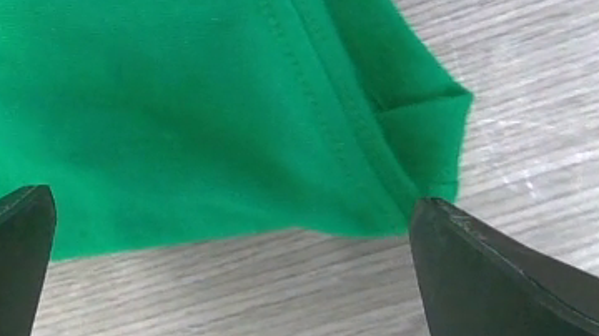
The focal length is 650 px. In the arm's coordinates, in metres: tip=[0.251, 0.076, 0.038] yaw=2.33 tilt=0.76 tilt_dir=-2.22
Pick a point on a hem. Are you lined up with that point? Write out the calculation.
Hem: at (283, 7)
Where the gripper would land, going straight down: (242, 194)
Gap right in the image ≈ 0.011 m
Gap up in the image ≈ 0.048 m
Image right, in the arm's axes = (cos(yaw), sin(yaw)) = (cos(2.33), sin(2.33)) = (-0.688, 0.725)
Image up, in the arm's axes = (-sin(yaw), cos(yaw)) = (-0.725, -0.688)
Move = gap right × image right + gap up × image up = 0.011 × (-0.688, 0.725) + 0.048 × (-0.725, -0.688) = (-0.042, -0.025) m
Target = tip + move = (0.251, 0.076) + (-0.042, -0.025) = (0.209, 0.051) m
Distance to move = √((-0.042)² + (-0.025)²) = 0.049 m
Lined up (within 0.02 m)? 0.049 ≥ 0.02, so no
